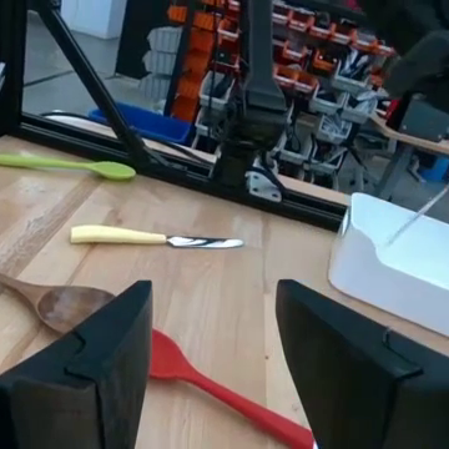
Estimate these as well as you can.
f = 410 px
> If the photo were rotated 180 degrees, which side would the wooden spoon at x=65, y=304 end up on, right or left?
right
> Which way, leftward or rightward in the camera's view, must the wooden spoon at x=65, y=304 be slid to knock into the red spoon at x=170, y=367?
rightward
